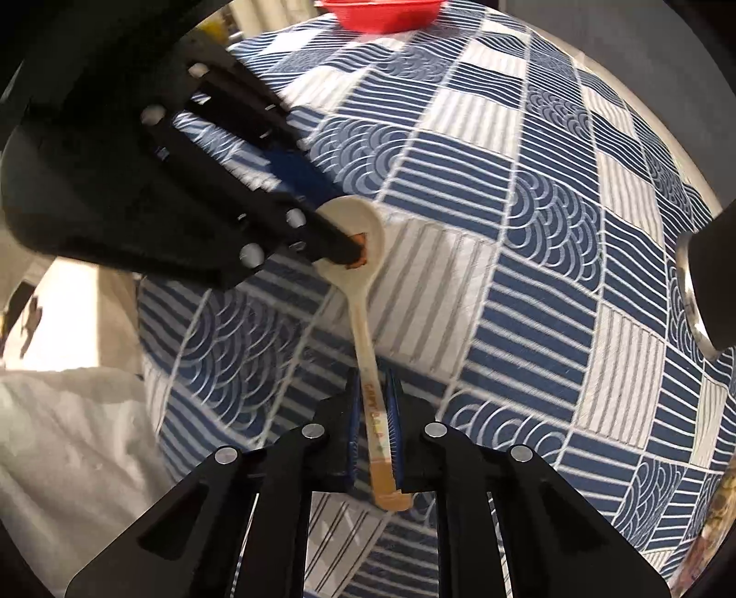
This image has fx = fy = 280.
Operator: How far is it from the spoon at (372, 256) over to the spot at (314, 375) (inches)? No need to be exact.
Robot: Best guess: 3 in.
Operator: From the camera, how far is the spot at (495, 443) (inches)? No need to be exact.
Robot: It's 5 in away.
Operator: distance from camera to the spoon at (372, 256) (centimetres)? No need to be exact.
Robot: About 14 cm.
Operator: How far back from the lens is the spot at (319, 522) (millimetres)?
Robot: 126 mm or so.
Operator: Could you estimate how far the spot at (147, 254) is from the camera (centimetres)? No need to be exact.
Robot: Looks like 6 cm.
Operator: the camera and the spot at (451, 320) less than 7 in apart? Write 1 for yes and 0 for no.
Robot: 1
